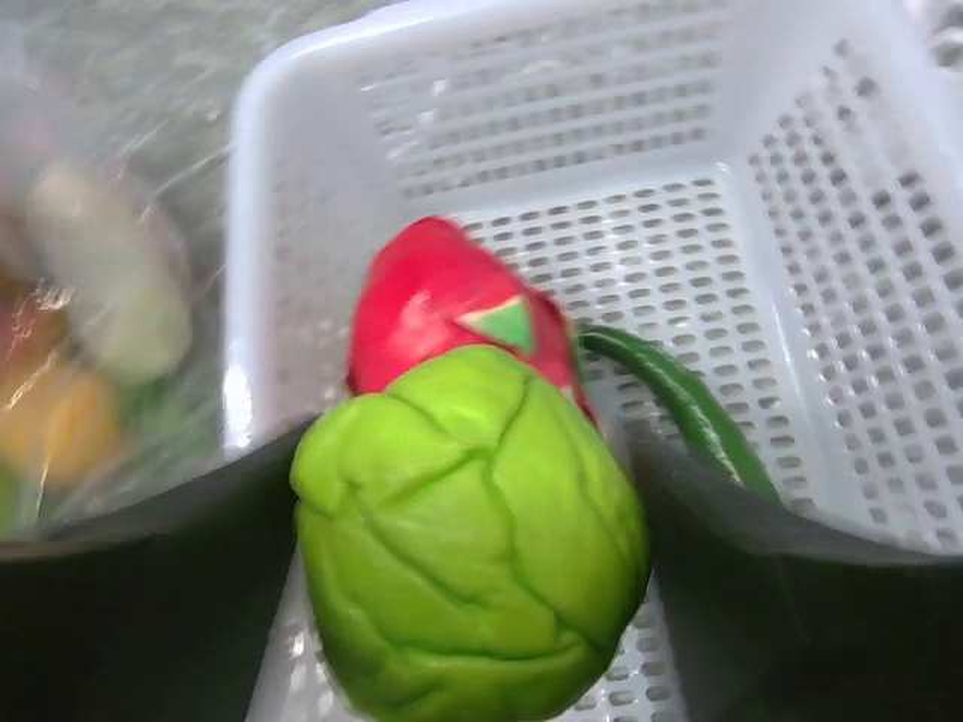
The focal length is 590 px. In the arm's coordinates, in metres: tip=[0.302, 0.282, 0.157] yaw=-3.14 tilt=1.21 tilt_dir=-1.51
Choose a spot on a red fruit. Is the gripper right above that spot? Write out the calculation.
Red fruit: pixel (437, 297)
Where the gripper would land: (472, 431)
Error right in the picture ~ -0.023 m
Error up in the picture ~ 0.058 m
Picture right, in the arm's axes = (cos(yaw), sin(yaw)) = (cos(-3.14), sin(-3.14)) = (-1.000, -0.002)
Picture up, in the arm's axes = (-sin(yaw), cos(yaw)) = (0.002, -1.000)
Move = error right * picture right + error up * picture up = -0.023 * (-1.000, -0.002) + 0.058 * (0.002, -1.000) = (0.023, -0.058) m
Target = tip + move = (0.302, 0.282) + (0.023, -0.058) = (0.325, 0.224) m
Length of the move = sqrt(0.023**2 + (-0.058)**2) = 0.062 m
Lined up (within 0.02 m)? 0.062 >= 0.02, so no
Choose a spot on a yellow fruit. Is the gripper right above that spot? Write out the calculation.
Yellow fruit: pixel (62, 432)
Where the gripper would land: (472, 431)
Error right in the picture ~ -0.252 m
Error up in the picture ~ 0.032 m
Picture right, in the arm's axes = (cos(yaw), sin(yaw)) = (cos(-3.14), sin(-3.14)) = (-1.000, -0.002)
Picture up, in the arm's axes = (-sin(yaw), cos(yaw)) = (0.002, -1.000)
Move = error right * picture right + error up * picture up = -0.252 * (-1.000, -0.002) + 0.032 * (0.002, -1.000) = (0.252, -0.031) m
Target = tip + move = (0.302, 0.282) + (0.252, -0.031) = (0.554, 0.251) m
Length of the move = sqrt(0.252**2 + (-0.031)**2) = 0.254 m
Lined up (within 0.02 m)? 0.254 >= 0.02, so no
